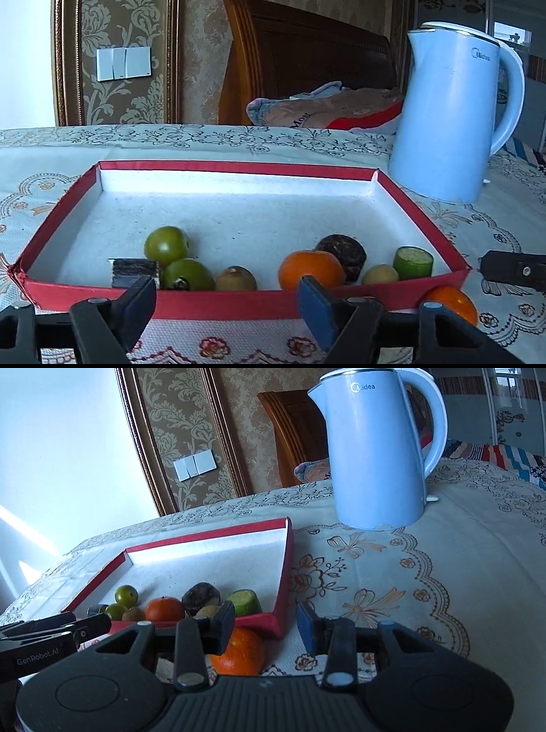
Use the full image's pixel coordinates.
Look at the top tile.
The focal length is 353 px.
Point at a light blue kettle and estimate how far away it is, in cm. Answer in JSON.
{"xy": [452, 116], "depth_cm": 37.1}
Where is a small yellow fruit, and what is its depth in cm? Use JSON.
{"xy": [380, 274], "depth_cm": 22.3}
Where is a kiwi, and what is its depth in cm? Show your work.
Location: (236, 279)
Endpoints: (216, 278), (254, 278)
Apparent span = 254 - 216 = 38 px
Actual span ~ 2.5 cm
Distance = focal length * actual span / apparent span = 353 * 2.5 / 38 = 23.2 cm
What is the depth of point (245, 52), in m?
1.160
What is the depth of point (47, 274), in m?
0.230
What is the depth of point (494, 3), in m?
2.243
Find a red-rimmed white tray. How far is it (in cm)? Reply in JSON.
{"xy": [232, 303], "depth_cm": 20.2}
